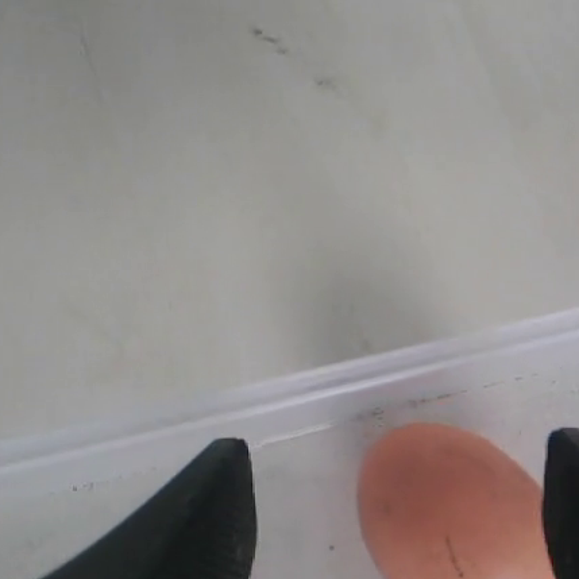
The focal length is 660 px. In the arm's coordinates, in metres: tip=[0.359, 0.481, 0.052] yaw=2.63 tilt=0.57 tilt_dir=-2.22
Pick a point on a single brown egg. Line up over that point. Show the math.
Single brown egg: at (456, 532)
Spot straight below the gripper: (378, 473)
Gap right in the picture ~ 0.015 m
Gap up in the picture ~ -0.011 m
Picture right, in the arm's axes = (cos(yaw), sin(yaw)) = (cos(2.63), sin(2.63)) = (-0.872, 0.490)
Picture up, in the arm's axes = (-sin(yaw), cos(yaw)) = (-0.490, -0.872)
Move = gap right * picture right + gap up * picture up = 0.015 * (-0.872, 0.490) + (-0.011) * (-0.490, -0.872) = (-0.008, 0.017) m
New position = tip + move = (0.359, 0.481) + (-0.008, 0.017) = (0.351, 0.498) m
Length of the move = sqrt((-0.008)**2 + 0.017**2) = 0.019 m
Lined up already (within 0.02 m)? 0.019 < 0.02, so yes
